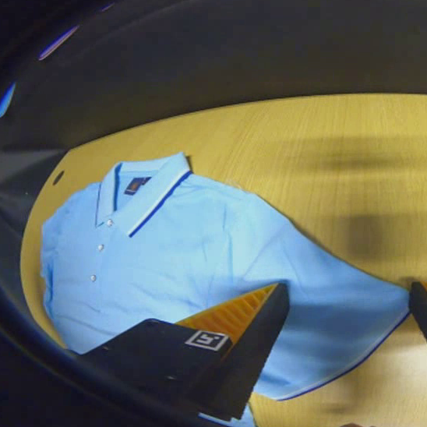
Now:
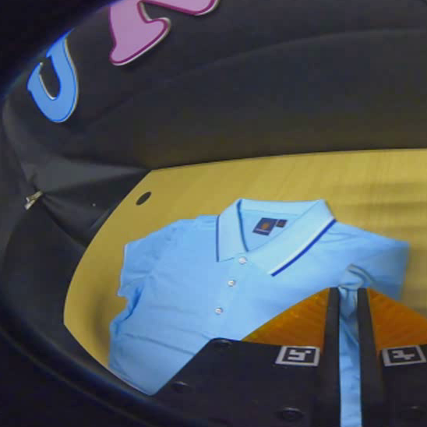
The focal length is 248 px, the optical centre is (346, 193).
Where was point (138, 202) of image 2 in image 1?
[54, 182]
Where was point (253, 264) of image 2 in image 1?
[116, 226]
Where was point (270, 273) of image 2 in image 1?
[128, 234]
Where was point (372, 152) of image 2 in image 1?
[249, 103]
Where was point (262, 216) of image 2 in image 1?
[134, 176]
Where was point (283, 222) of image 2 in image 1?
[147, 180]
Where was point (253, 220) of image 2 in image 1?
[126, 182]
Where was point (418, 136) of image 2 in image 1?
[295, 81]
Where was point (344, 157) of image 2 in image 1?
[220, 111]
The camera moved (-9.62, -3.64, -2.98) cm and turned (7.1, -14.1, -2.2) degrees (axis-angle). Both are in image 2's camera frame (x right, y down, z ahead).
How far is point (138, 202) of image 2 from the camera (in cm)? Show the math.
In image 1: (54, 182)
Lens distortion: too large to triangulate
Depth ≈ 45.5 cm
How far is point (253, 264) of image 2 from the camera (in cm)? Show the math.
In image 1: (116, 226)
Lens distortion: too large to triangulate
Depth ≈ 27.9 cm
